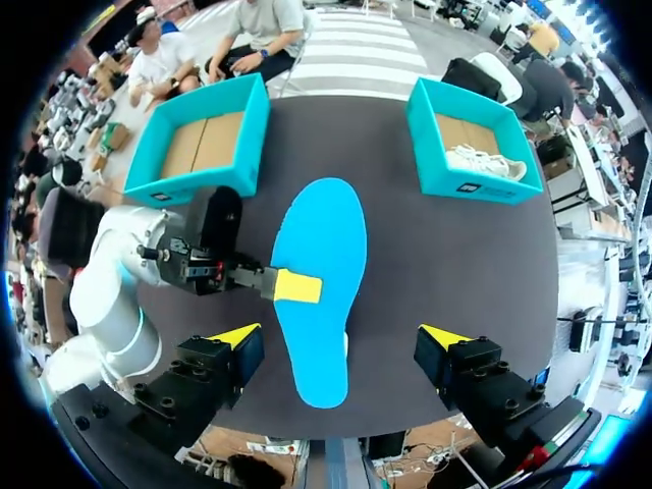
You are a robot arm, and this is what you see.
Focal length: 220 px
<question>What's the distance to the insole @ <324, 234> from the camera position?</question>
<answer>about 19.8 cm</answer>
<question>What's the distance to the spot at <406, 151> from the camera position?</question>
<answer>about 51.5 cm</answer>
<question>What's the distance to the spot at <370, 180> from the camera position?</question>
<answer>about 49.8 cm</answer>
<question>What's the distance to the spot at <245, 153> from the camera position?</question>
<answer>about 38.0 cm</answer>
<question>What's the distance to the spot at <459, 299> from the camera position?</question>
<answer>about 47.7 cm</answer>
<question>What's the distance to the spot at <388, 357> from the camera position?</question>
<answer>about 45.1 cm</answer>
